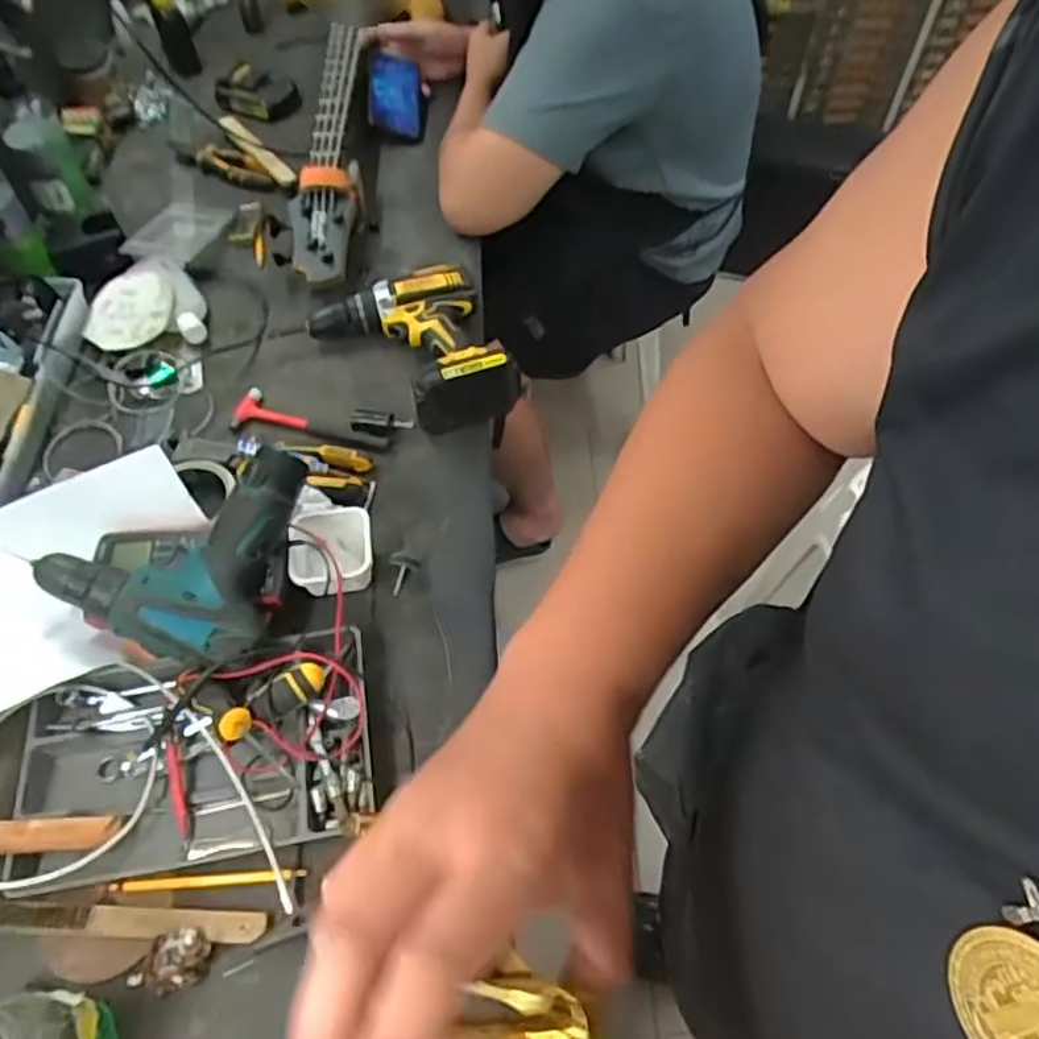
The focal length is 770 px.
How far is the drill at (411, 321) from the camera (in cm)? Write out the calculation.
Opposite edges: (377, 281), (456, 429)
Physical size across the view ≈ 18.5 cm
Size in pixels = √((456 - 377)² + (429 - 281)²) = 168 px
Depth = focal length · physical size / size in pixels = 770 · 18.5 / 168 = 84.8 cm
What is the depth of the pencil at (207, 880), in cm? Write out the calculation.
Opposite edges: (109, 887), (306, 875)
Physical size across the view ≈ 15.0 cm
Size in pixels = √((306 - 109)² + (887 - 875)²) = 197 px
Depth = focal length · physical size / size in pixels = 770 · 15.0 / 197 = 58.6 cm
